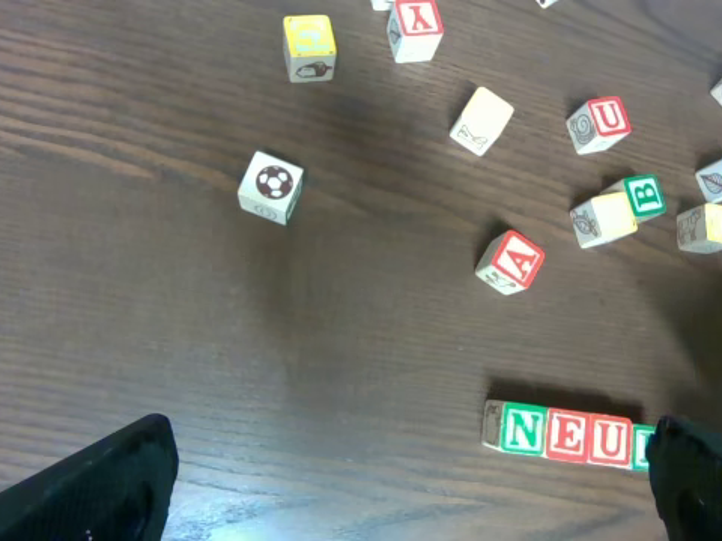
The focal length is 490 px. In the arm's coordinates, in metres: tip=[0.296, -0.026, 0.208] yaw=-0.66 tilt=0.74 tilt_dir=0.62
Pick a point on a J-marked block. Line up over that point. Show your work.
J-marked block: at (707, 224)
Spot straight below the gripper: (316, 408)
Offset right in the picture ≈ 0.277 m
Offset up in the picture ≈ 0.131 m
Picture right, in the arm's axes = (cos(yaw), sin(yaw)) = (cos(-0.66), sin(-0.66)) = (0.790, -0.613)
Picture up, in the arm's axes = (-sin(yaw), cos(yaw)) = (0.613, 0.790)
Move = offset right * picture right + offset up * picture up = 0.277 * (0.790, -0.613) + 0.131 * (0.613, 0.790) = (0.299, -0.066) m
Target = tip + move = (0.296, -0.026) + (0.299, -0.066) = (0.595, -0.092) m
Distance to move = sqrt(0.299^2 + (-0.066)^2) = 0.306 m
Lined up before the move (within 0.02 m)? 0.306 >= 0.02, so no
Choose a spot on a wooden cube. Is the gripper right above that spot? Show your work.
Wooden cube: at (476, 129)
Spot straight below the gripper: (316, 408)
Offset right in the picture ≈ 0.098 m
Offset up in the picture ≈ 0.186 m
Picture right, in the arm's axes = (cos(yaw), sin(yaw)) = (cos(-0.66), sin(-0.66)) = (0.790, -0.613)
Picture up, in the arm's axes = (-sin(yaw), cos(yaw)) = (0.613, 0.790)
Move = offset right * picture right + offset up * picture up = 0.098 * (0.790, -0.613) + 0.186 * (0.613, 0.790) = (0.191, 0.087) m
Target = tip + move = (0.296, -0.026) + (0.191, 0.087) = (0.487, 0.061) m
Distance to move = sqrt(0.191^2 + 0.087^2) = 0.210 m
Lined up (within 0.02 m)? 0.210 >= 0.02, so no
